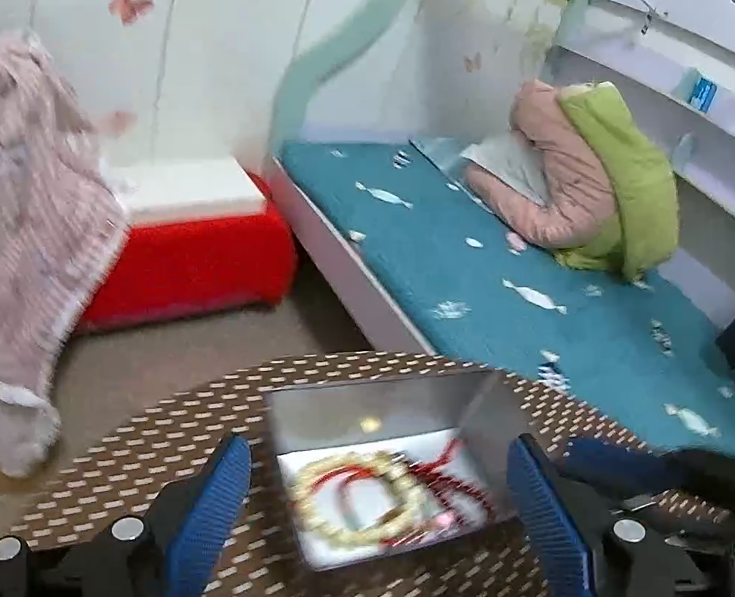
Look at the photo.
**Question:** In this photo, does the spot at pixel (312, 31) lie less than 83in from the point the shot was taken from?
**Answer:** Yes.

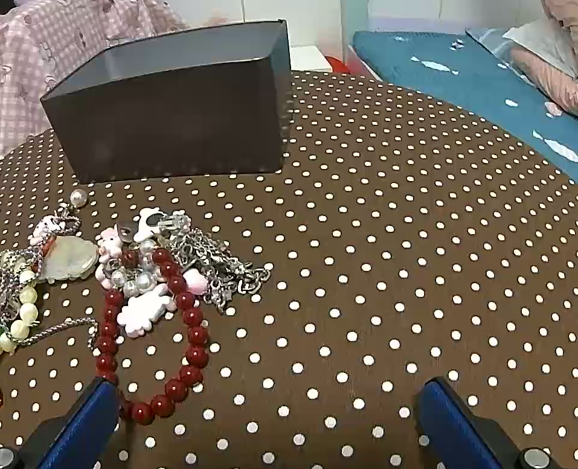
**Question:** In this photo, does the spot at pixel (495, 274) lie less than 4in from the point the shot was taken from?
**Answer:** No.

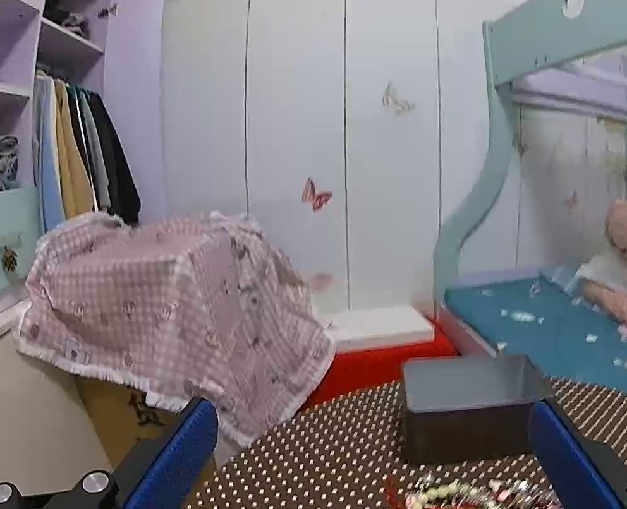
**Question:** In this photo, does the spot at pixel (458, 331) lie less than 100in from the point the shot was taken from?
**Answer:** Yes.

